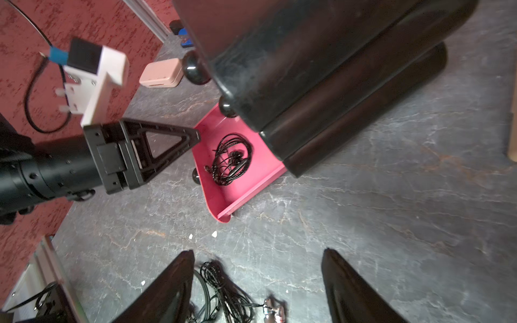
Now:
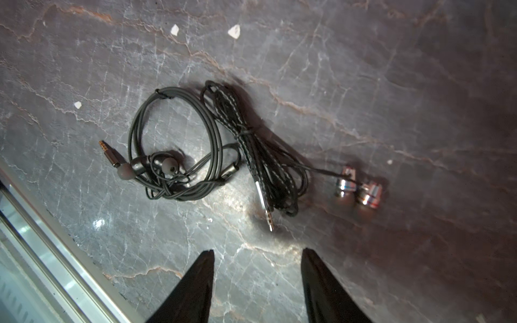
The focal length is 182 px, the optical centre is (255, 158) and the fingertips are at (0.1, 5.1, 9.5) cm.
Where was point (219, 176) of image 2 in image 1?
[209, 317]
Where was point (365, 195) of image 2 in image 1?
[276, 315]
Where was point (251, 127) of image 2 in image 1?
[222, 284]
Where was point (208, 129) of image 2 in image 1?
[203, 289]
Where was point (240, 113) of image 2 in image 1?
[217, 277]
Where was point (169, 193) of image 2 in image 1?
out of view
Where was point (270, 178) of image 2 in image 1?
[231, 313]
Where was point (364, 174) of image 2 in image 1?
[276, 301]
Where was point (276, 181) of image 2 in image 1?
[235, 315]
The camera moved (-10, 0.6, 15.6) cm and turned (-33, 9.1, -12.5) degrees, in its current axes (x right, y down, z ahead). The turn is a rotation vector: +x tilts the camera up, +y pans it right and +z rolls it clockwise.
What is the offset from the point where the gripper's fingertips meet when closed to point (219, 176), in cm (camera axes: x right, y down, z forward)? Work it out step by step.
Match in image 1: (209, 317)
Lens distortion: small
Without the rotation = (209, 317) rotated by (33, -9.1, 12.5) degrees = (174, 176)
Parallax in x = 174 - 219 = -45 px
Pixels from centre = 174 - 255 = -81 px
Depth = (focal length × move right - pixels from centre × move ahead) / parallax = (182 × (-10) - (-81) × 15.6) / (-45) = (-1820 - (-1263.6)) / (-45) = -556.4 / (-45) = 12.4 cm
Right of the camera = (x - centre x) × depth / focal length = (219 - 255) × 12.4 / 182 = -2.5 cm
Down from the camera = (y - centre y) × depth / focal length = (176 - 158) × 12.4 / 182 = 1.2 cm
From the fingertips = (right, down, depth) - fingertips = (-2.5, 1.2, 12.4) - (0.1, 5.1, 9.5) = (-2.6, -3.9, 2.9) cm
Between the fingers? no
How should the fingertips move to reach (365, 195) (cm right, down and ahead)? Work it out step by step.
Match in image 1: (276, 315)
Lens distortion: small
Without the rotation = (276, 315) rotated by (33, -9.1, 12.5) degrees = (228, 182)
Parallax in x = 228 - 365 = -137 px
Pixels from centre = 228 - 255 = -27 px
Depth = (focal length × move right - pixels from centre × move ahead) / parallax = (182 × (-10) - (-27) × 15.6) / (-137) = (-1820 - (-421.2)) / (-137) = -1398.8 / (-137) = 10.2 cm
Right of the camera = (x - centre x) × depth / focal length = (365 - 255) × 10.2 / 182 = 6.2 cm
Down from the camera = (y - centre y) × depth / focal length = (195 - 158) × 10.2 / 182 = 2.1 cm
From the fingertips = (right, down, depth) - fingertips = (6.2, 2.1, 10.2) - (0.1, 5.1, 9.5) = (6.1, -3.0, 0.7) cm
Between the fingers? no
